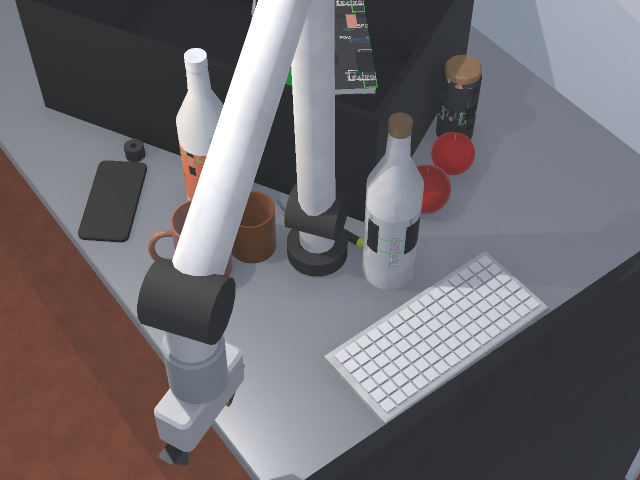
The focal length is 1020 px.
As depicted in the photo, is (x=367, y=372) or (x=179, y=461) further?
(x=367, y=372)

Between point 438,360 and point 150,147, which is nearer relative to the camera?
point 438,360

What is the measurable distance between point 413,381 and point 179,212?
1.321 feet

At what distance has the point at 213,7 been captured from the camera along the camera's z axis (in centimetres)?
187.4

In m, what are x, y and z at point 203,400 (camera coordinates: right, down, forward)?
(-0.123, 0.169, 1.072)

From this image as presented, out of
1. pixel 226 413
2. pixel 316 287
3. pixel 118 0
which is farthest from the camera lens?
pixel 118 0

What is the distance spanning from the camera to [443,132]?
5.369 feet

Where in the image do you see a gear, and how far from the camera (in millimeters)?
[134,150], 1614 millimeters

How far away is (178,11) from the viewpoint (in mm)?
1866

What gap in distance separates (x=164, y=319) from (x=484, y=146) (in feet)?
2.737

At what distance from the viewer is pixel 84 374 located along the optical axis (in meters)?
2.438

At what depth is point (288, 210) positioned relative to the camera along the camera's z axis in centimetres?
141.1

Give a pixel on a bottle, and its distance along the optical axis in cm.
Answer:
(393,211), 133.6 cm

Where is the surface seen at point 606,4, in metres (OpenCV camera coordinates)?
(0.458, -0.377, 1.627)

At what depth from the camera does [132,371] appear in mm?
2443

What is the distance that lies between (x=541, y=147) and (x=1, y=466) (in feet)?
4.631

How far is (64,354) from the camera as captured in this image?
2.474m

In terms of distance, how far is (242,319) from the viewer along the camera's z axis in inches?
56.60

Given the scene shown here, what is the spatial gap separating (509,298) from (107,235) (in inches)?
23.59
